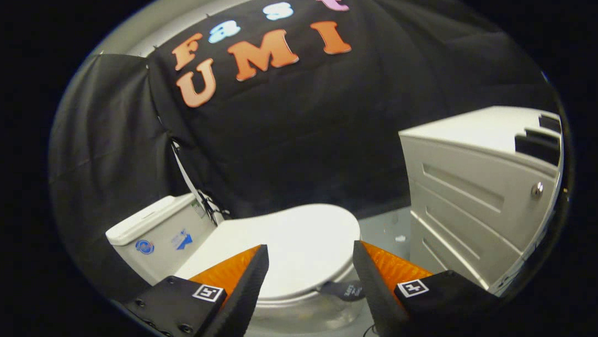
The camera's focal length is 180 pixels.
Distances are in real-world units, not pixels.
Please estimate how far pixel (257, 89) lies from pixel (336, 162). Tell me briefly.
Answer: Somewhere around 29 in.
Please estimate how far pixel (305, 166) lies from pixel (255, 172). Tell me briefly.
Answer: Somewhere around 15 in.
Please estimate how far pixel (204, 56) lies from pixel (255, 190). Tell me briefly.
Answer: Somewhere around 49 in.
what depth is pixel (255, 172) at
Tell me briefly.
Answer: That's 50 in.
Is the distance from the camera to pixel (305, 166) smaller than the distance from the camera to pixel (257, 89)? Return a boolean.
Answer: false
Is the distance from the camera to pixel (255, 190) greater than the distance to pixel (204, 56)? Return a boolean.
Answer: true
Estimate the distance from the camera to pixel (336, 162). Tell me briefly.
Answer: 45 in or so.
